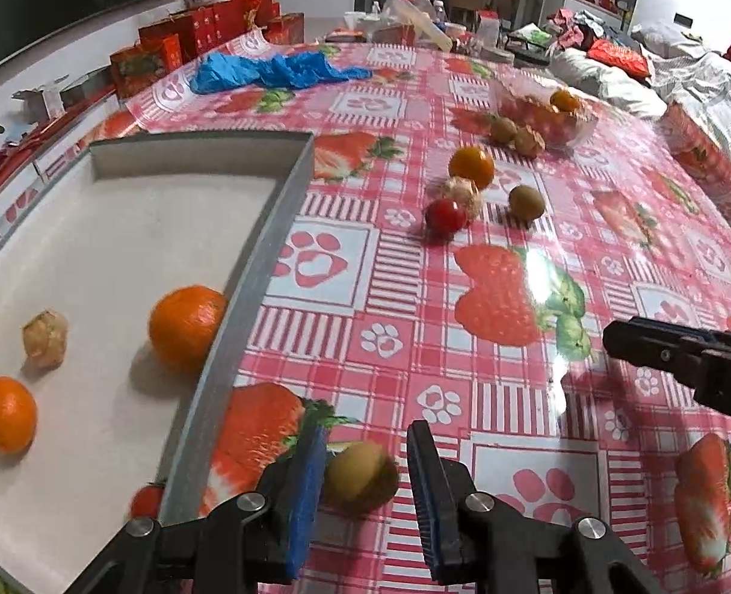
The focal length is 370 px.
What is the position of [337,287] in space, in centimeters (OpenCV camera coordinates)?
(-1.4, -0.5, 19.5)

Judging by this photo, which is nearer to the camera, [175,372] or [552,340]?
[175,372]

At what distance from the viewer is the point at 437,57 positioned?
0.53 metres

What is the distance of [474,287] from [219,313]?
0.439 feet

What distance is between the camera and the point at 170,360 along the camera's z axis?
5.30 inches

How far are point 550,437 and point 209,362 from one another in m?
0.15

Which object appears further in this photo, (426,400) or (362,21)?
(362,21)

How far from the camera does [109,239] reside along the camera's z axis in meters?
0.21

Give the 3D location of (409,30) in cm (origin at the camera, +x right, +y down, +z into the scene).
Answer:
(9.6, -60.2, 67.2)

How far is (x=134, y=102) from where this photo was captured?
1.000 feet

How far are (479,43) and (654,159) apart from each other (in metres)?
0.57

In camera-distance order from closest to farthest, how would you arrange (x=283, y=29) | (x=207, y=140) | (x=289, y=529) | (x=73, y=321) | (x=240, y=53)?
(x=289, y=529) → (x=73, y=321) → (x=207, y=140) → (x=240, y=53) → (x=283, y=29)

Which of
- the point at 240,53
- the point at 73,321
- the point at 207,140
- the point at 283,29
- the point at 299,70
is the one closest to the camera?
the point at 73,321

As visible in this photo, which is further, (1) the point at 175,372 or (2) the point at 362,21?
(2) the point at 362,21

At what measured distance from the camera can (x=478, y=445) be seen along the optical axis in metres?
0.14

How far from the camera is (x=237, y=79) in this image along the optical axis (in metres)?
0.41

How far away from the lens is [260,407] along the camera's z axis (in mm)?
151

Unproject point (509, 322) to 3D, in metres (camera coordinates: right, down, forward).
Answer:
(0.077, 0.012, 0.187)

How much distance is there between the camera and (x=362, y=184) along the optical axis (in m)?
0.26

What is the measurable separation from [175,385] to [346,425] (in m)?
0.08

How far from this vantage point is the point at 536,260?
220mm

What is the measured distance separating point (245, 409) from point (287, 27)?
2.81m

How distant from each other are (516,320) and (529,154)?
0.21 meters
